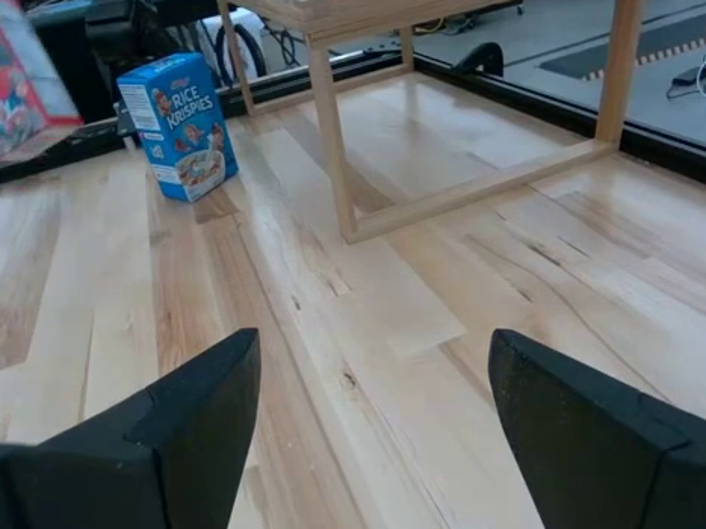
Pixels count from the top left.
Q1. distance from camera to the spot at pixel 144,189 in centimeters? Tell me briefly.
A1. About 53.4 centimetres.

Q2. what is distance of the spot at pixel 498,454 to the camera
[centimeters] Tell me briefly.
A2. 22.0 centimetres from the camera.

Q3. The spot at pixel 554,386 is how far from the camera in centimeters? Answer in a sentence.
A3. The depth is 8.1 centimetres.

